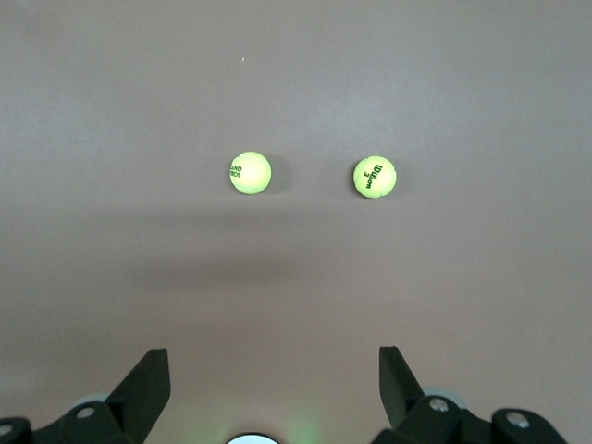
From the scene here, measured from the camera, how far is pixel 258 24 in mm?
578

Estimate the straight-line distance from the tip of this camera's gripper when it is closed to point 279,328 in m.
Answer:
0.527

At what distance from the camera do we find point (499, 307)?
654mm

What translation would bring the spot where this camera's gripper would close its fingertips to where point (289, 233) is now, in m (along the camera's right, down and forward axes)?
(-0.004, -0.042, 0.475)

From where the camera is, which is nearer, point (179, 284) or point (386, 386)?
point (386, 386)

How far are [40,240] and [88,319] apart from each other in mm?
170

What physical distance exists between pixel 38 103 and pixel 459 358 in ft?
2.901

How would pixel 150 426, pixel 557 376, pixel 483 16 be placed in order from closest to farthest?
pixel 150 426 < pixel 483 16 < pixel 557 376

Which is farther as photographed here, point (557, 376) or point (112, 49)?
point (557, 376)

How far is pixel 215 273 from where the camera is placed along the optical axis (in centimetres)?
65.5

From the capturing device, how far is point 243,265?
651 millimetres

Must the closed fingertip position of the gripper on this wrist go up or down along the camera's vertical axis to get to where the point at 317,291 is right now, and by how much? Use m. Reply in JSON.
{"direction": "down", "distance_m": 0.066}

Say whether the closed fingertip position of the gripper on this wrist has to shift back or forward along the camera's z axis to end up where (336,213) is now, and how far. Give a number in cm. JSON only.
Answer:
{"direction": "forward", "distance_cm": 46.7}

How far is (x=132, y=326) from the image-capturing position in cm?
67.8

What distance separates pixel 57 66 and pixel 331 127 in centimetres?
47.1

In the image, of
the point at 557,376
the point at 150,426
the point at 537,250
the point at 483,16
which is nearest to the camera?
the point at 150,426

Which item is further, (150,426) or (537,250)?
(537,250)

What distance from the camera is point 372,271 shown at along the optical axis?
64.8cm

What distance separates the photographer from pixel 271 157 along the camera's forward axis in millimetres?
616

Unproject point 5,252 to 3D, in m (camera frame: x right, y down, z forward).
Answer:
(-0.542, 0.053, 0.656)

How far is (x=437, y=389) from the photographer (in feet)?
2.252

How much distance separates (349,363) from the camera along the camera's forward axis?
2.237 ft

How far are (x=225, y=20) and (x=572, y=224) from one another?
68.7 cm

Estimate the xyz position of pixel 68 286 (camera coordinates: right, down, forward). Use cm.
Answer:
(-43.0, 11.8, 66.6)

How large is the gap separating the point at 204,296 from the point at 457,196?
0.487m

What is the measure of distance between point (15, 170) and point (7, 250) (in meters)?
0.150

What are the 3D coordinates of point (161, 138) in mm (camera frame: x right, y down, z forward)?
(-235, -146, 613)
